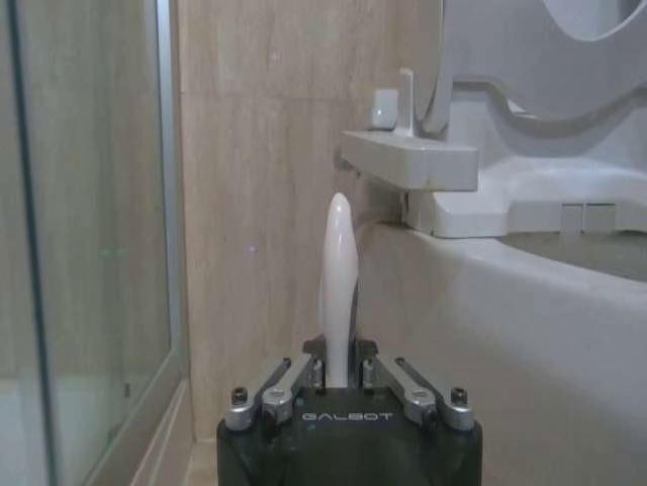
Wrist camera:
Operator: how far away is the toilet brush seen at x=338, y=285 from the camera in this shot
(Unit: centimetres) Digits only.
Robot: 19.3
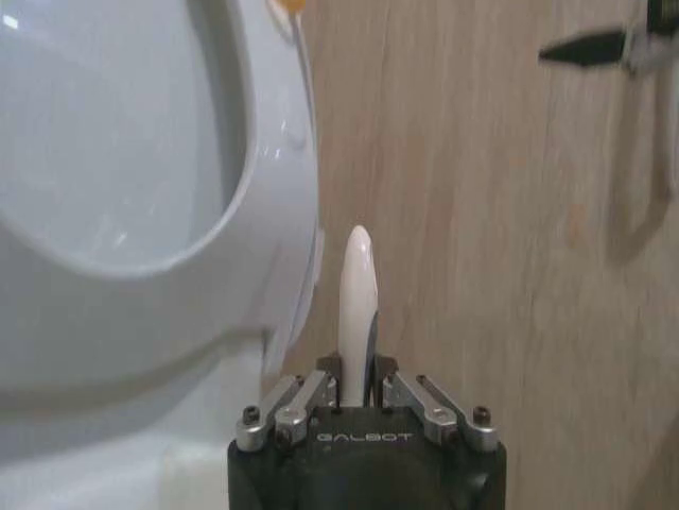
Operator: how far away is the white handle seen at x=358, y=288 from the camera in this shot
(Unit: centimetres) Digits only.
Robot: 20.1
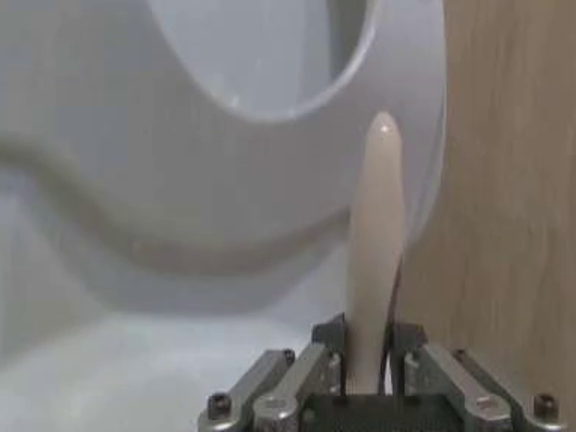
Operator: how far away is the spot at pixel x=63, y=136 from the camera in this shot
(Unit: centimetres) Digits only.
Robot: 26.2
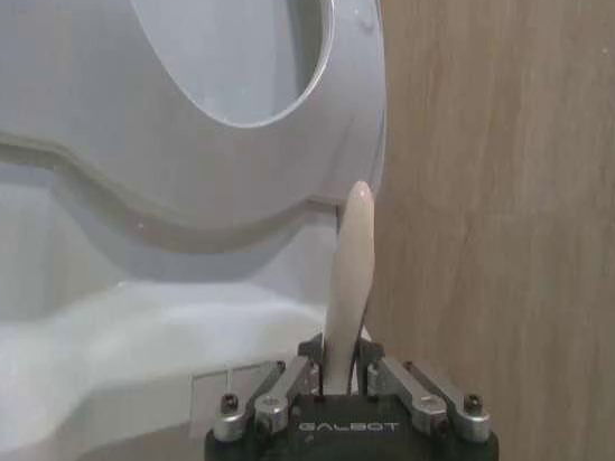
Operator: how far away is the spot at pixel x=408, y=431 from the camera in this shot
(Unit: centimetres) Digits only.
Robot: 11.6
